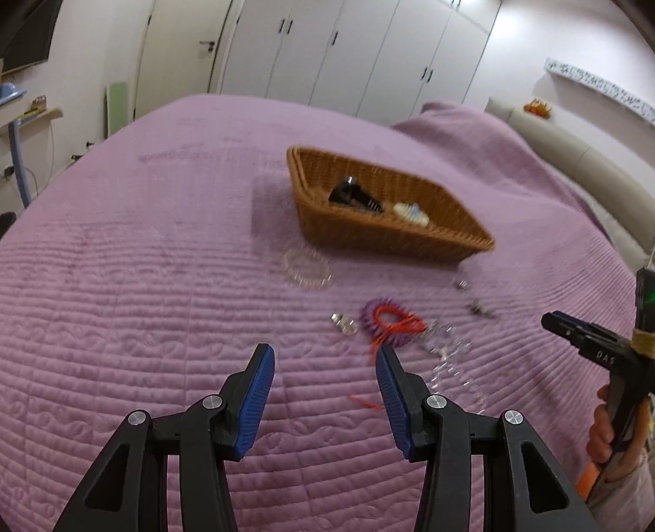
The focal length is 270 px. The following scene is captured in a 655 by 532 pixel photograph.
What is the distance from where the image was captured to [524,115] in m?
1.232

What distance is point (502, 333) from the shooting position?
0.912 feet

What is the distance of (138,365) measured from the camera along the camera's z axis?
0.135m

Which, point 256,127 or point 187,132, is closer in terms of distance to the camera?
point 187,132

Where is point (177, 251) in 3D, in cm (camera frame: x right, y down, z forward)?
(-14.0, -1.5, 22.3)

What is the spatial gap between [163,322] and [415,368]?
203 mm

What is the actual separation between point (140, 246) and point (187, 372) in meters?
0.142

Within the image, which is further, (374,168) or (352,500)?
(374,168)

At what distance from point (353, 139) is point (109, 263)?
81.8 centimetres

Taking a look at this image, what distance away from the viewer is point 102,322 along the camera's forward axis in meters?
0.144

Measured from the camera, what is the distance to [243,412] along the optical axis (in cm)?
6.8

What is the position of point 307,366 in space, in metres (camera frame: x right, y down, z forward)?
(-0.014, 0.071, 0.179)

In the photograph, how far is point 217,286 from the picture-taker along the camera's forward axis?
0.207m

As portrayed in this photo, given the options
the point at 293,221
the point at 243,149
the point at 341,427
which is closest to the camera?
the point at 341,427

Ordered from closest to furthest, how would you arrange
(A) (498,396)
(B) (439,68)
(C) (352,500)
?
(C) (352,500) → (A) (498,396) → (B) (439,68)

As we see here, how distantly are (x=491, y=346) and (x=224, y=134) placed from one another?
0.634m

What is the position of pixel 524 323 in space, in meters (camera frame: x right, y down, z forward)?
(0.296, 0.081, 0.313)

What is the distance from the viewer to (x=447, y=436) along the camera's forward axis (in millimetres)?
56

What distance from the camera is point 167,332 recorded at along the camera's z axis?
162 millimetres

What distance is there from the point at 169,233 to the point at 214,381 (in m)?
0.166

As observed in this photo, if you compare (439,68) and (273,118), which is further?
(439,68)

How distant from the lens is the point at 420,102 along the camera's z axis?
1.970 m

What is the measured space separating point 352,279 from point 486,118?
4.889ft
